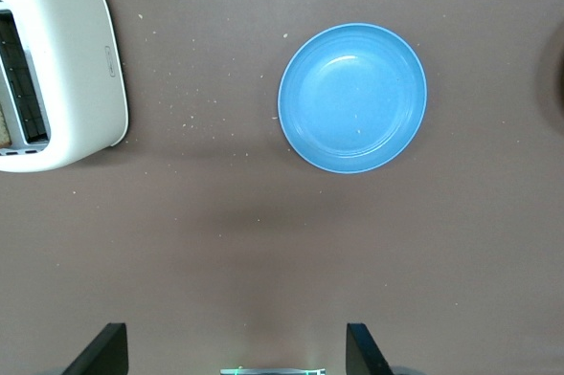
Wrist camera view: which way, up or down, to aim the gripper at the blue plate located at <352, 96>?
The gripper, to aim squarely at the blue plate located at <352, 96>, must move in the image up.
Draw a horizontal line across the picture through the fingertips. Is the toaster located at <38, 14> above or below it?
In the picture, the toaster located at <38, 14> is above the fingertips.
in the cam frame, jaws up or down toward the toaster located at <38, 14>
Seen from the hand camera, aiming at the toaster located at <38, 14> calls for a shift up.
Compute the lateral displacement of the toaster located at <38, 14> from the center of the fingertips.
Centering the tool tip on the toaster located at <38, 14> calls for a sideways translation of 0.204 m to the left.
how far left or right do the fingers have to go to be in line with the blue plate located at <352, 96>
The TCP must translate sideways to align with the blue plate located at <352, 96>, by 0.136 m to the right.
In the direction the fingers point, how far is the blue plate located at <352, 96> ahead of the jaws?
Along the tool axis, the blue plate located at <352, 96> sits beyond the tool tip by 0.365 m.
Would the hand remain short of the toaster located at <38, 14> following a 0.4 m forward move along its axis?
no
